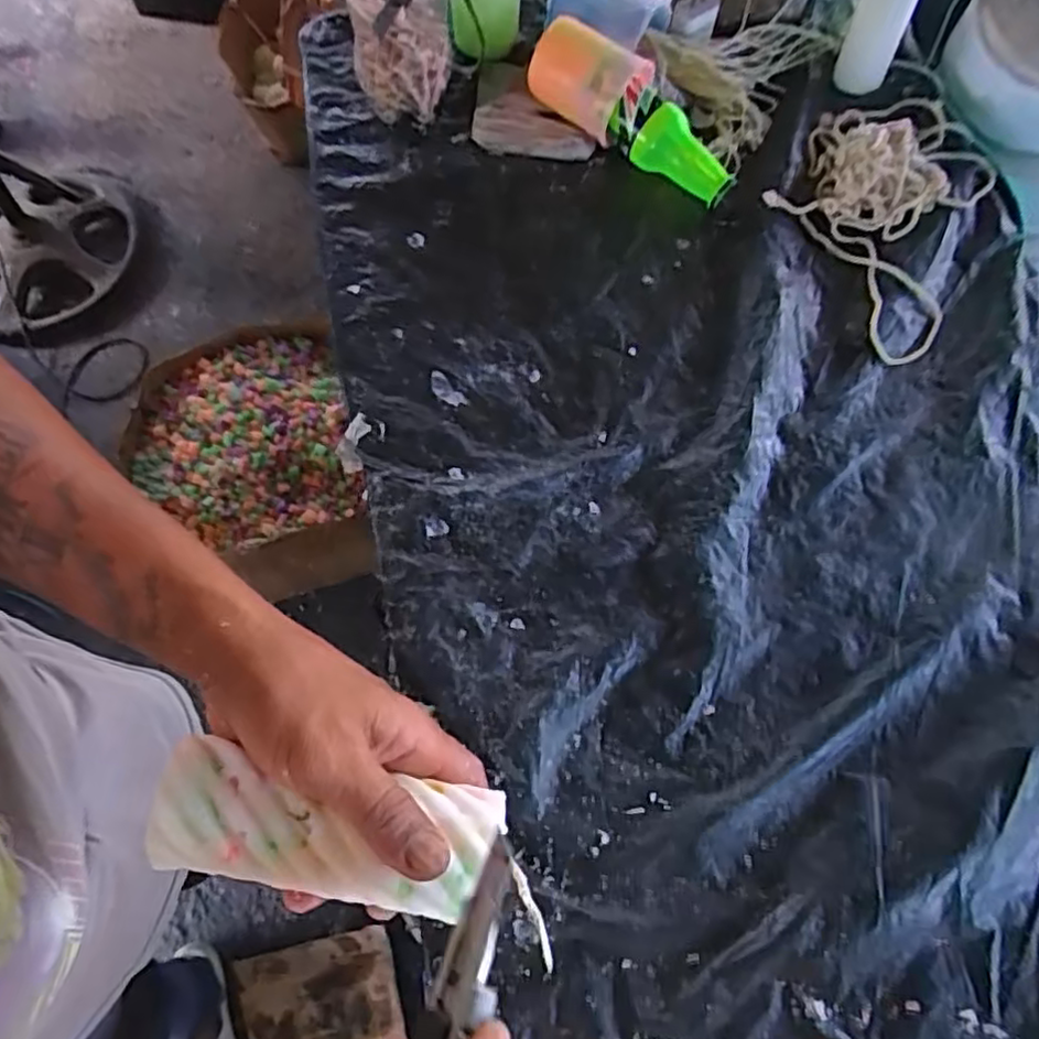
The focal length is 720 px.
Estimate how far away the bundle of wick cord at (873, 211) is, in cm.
64.6
